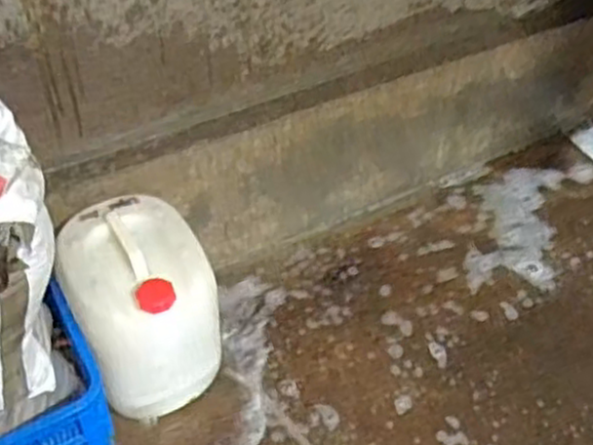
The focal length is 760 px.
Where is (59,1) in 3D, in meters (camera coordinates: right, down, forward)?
(-0.394, -0.368, 1.265)

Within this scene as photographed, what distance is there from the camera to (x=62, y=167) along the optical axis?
1455 mm

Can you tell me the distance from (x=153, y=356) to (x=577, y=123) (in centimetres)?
144.7

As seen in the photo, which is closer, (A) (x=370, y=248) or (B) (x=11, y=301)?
(B) (x=11, y=301)

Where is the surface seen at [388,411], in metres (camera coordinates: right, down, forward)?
(0.194, 0.397, 1.596)

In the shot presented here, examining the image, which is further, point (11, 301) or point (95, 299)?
point (95, 299)

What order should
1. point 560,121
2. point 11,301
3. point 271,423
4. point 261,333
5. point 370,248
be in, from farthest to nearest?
point 560,121 > point 370,248 > point 261,333 > point 271,423 > point 11,301

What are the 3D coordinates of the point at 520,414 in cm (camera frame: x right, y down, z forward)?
(47.7, 40.8, 161.5)

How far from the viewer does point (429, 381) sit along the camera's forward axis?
5.425 ft

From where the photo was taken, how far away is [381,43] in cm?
168.5

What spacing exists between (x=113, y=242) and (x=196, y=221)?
0.323 meters

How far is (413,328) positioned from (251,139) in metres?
0.569

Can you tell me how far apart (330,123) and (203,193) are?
0.322 m

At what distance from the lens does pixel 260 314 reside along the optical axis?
1.734m

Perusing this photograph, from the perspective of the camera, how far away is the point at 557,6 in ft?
6.334

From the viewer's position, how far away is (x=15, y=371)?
4.168 feet

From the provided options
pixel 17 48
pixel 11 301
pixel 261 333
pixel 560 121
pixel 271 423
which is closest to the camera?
pixel 11 301

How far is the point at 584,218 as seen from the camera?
1961 millimetres

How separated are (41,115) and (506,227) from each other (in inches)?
45.58

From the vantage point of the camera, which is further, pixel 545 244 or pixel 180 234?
pixel 545 244

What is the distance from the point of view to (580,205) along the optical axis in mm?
2004

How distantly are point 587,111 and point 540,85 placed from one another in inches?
9.31

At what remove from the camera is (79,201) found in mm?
1500
